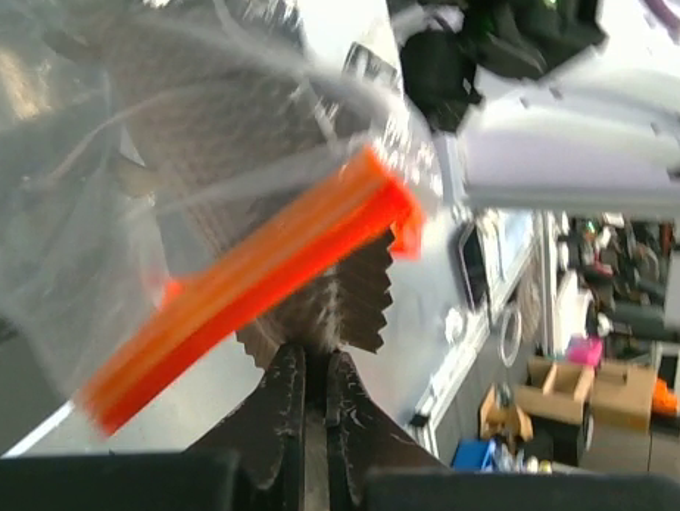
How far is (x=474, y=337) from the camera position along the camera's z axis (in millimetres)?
991

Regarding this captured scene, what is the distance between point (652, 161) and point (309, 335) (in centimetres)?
47.0

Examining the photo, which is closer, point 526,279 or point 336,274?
point 336,274

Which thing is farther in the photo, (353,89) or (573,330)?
(573,330)

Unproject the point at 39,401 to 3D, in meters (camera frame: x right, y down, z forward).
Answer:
(-0.184, 0.089, 0.341)

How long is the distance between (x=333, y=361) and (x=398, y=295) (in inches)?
24.28

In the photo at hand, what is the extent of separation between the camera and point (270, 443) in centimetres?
7.9

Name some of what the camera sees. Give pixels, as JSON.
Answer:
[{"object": "orange zip strip", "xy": [246, 279]}]

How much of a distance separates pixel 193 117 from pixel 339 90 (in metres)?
0.037

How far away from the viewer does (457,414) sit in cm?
96.0

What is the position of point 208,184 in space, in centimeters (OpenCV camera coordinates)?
(-3.3, -1.8, 14.5)

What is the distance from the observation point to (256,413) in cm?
9.2

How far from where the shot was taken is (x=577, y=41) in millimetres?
355

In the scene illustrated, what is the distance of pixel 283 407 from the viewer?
0.312 ft

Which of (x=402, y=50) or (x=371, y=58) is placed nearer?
(x=371, y=58)

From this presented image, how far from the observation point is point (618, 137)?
1.592ft

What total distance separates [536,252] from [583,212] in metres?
0.434

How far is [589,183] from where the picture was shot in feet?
2.642
